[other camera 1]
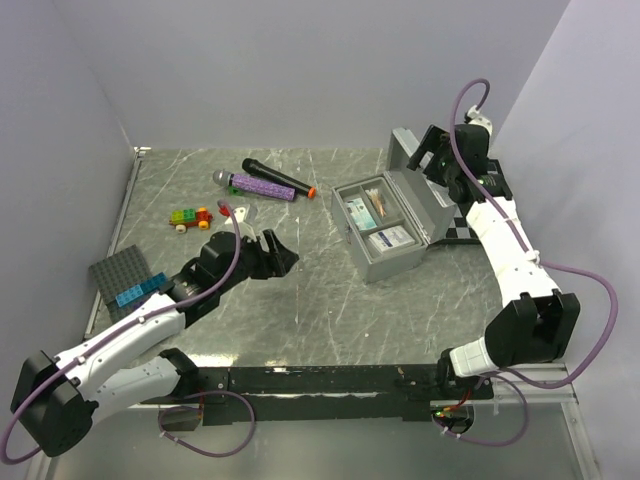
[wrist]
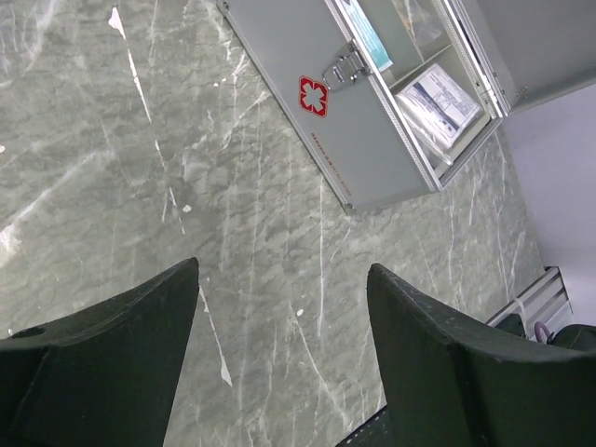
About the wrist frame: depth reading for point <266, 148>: 14 inches
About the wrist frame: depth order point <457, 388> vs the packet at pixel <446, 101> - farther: The packet at pixel <446, 101>
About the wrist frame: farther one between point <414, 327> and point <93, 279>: Point <93, 279>
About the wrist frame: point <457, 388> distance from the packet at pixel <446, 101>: 13 inches
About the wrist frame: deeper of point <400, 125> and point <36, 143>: Point <400, 125>
